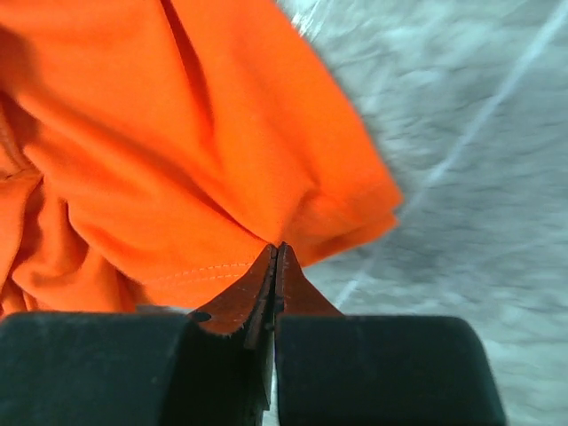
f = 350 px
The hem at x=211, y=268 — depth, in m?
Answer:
0.172
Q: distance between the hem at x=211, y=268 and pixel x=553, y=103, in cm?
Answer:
16.2
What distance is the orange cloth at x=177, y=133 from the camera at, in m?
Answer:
0.151
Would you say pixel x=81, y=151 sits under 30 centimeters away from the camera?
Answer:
Yep
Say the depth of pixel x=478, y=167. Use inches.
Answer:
5.8
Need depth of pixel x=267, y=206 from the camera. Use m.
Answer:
0.149
